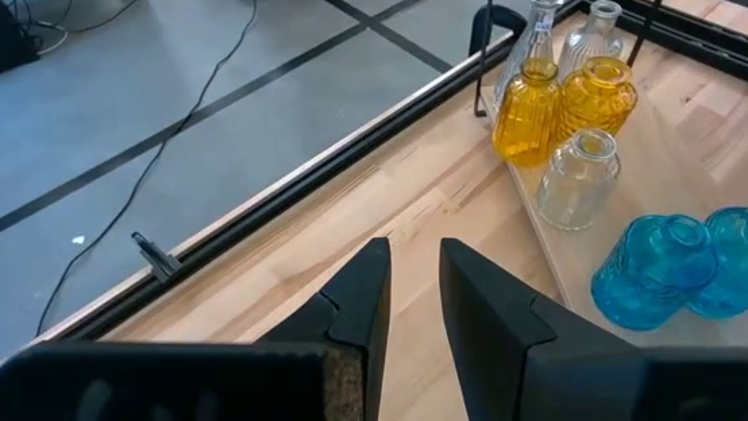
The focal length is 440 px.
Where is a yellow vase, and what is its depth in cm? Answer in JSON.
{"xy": [531, 99], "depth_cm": 42.6}
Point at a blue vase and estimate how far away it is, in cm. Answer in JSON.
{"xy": [656, 270], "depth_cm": 30.5}
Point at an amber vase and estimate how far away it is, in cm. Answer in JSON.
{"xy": [600, 95], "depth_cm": 41.9}
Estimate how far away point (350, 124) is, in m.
1.80
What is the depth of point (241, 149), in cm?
175.7
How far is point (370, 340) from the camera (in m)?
0.06
